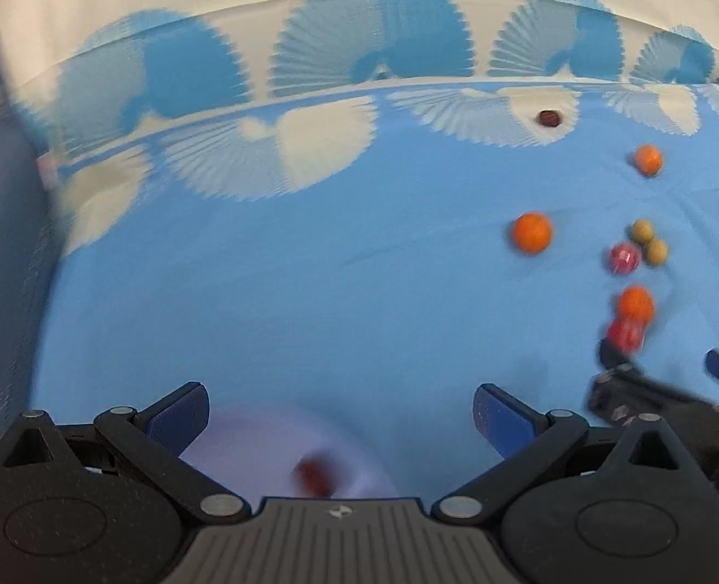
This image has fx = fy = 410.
Between the point at (75, 363) and the point at (479, 45), the object deeper in the scene is the point at (479, 45).
distance from the point at (392, 389) to the point at (251, 270) is roughly 17.2 centimetres
In camera coordinates, the point at (251, 270) has a depth of 37.2 centimetres.
In camera coordinates, the point at (392, 389) has a depth of 30.0 centimetres.
